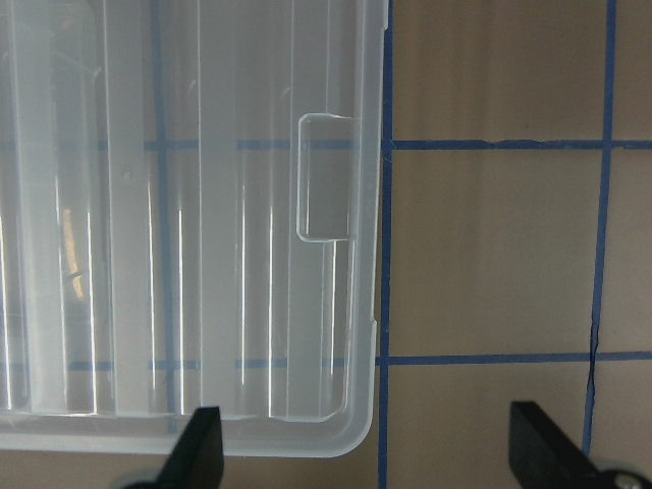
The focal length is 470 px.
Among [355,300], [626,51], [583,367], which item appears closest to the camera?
[355,300]

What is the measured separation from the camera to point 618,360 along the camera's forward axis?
0.547m

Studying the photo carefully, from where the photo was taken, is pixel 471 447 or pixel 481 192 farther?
pixel 471 447

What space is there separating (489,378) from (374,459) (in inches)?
6.42

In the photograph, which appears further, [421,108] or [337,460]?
[337,460]

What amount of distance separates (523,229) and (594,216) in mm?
81

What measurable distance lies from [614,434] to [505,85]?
0.425 metres

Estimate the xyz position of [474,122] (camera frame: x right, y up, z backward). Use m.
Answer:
(0.156, 0.130, -0.505)

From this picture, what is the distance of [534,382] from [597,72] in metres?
0.348

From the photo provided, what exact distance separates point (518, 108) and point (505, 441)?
379 millimetres

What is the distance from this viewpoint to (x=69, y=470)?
54.0 centimetres

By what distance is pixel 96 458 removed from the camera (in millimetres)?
540

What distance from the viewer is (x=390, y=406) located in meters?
0.544

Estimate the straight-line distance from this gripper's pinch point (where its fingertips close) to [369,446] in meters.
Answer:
0.428

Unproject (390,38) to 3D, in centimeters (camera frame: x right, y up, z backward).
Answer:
(6.5, 21.4, -49.2)

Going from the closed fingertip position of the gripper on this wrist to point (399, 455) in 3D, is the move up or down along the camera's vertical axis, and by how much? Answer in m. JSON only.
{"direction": "down", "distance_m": 0.188}

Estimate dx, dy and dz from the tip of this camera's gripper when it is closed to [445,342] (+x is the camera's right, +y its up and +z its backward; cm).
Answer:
(12.1, -5.3, -37.6)

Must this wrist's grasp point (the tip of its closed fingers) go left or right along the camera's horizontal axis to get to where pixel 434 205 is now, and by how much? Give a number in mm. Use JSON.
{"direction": "right", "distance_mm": 104}

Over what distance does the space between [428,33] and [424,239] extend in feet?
0.710

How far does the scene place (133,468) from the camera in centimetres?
54.2

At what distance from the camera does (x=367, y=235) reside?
0.317 metres

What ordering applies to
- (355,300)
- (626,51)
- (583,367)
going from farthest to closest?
(583,367) > (626,51) > (355,300)

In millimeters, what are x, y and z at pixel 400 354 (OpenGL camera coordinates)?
(82, -124, -536)

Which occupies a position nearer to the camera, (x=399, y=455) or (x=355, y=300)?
(x=355, y=300)

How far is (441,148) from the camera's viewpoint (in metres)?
0.508

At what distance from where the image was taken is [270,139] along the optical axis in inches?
19.71

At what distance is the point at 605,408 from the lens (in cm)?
55.2
